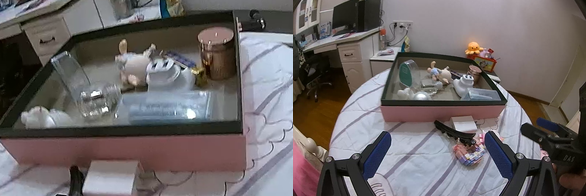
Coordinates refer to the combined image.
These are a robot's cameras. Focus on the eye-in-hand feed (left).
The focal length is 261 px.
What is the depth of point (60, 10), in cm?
100.7
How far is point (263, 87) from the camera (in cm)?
29.5
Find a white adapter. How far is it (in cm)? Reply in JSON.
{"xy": [111, 180], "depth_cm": 22.1}
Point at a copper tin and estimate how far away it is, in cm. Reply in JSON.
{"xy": [218, 52], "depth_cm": 29.5}
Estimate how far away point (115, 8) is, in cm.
133.2
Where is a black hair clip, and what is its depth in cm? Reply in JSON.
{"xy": [78, 189], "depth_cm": 22.5}
